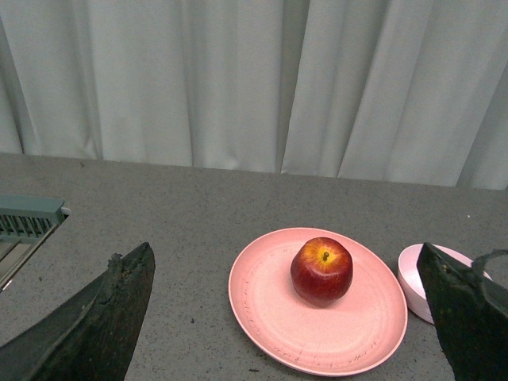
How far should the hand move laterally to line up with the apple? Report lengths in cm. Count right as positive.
+7.3

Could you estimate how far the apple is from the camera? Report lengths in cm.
38.5

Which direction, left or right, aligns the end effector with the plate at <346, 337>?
right

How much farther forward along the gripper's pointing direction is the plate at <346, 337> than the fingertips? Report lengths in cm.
16.5

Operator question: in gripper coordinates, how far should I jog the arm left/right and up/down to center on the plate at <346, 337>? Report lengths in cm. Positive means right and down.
[+10.3, +27.4]

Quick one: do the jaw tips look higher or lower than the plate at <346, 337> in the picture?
higher

